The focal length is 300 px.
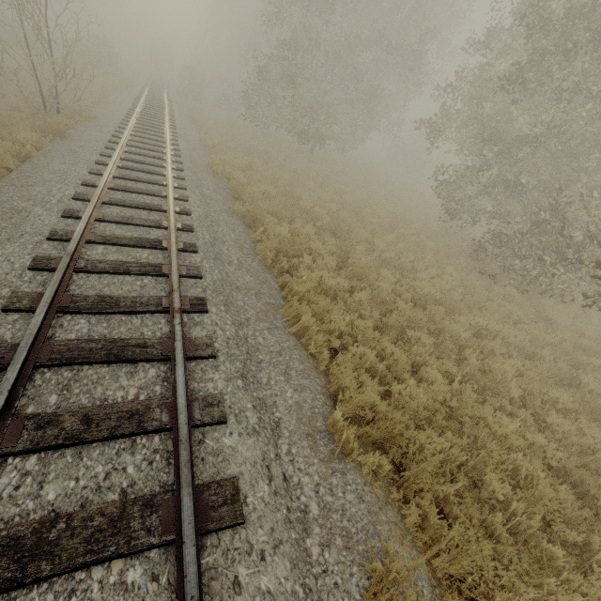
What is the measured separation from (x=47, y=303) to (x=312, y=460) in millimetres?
3798

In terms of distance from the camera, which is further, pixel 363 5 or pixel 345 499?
pixel 363 5

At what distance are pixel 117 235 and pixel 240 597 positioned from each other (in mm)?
5946

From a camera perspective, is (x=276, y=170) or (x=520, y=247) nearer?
(x=520, y=247)

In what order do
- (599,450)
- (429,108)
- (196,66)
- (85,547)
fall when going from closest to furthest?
(85,547)
(599,450)
(196,66)
(429,108)

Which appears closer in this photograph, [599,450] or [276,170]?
[599,450]

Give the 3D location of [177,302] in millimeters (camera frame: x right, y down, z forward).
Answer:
(-1830, 35, 4488)

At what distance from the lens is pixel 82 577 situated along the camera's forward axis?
7.04 ft

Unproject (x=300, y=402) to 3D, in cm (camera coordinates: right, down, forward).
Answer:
(-1, 139, 411)

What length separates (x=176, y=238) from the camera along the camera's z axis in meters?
6.41

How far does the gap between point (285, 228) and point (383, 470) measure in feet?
23.2

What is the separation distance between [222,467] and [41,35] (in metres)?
16.6

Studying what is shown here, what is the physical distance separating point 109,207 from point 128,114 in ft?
42.7

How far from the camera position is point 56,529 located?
2.27 meters

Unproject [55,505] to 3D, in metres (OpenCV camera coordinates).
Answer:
(-1.97, 1.65, 2.42)

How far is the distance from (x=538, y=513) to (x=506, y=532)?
50 centimetres

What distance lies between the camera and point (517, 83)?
9.39 m

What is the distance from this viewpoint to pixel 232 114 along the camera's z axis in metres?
33.9

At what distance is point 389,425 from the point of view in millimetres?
4117

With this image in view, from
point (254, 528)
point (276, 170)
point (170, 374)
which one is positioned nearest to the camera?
point (254, 528)

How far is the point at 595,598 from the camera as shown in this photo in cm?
340

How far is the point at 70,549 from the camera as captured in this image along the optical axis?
7.23 feet
